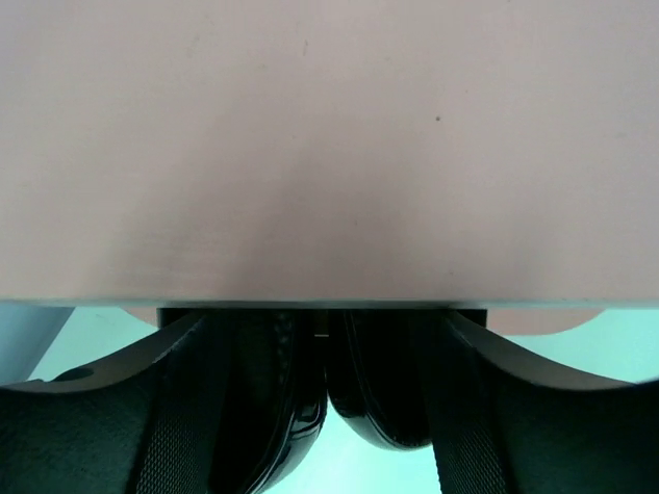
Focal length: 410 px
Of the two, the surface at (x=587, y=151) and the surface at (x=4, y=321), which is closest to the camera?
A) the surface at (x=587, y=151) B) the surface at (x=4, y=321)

A

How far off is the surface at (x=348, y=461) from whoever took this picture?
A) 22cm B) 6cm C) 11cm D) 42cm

D

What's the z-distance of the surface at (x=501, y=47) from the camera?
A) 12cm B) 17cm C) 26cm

A

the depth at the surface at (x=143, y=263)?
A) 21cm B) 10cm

B

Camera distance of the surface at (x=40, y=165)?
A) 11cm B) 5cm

A

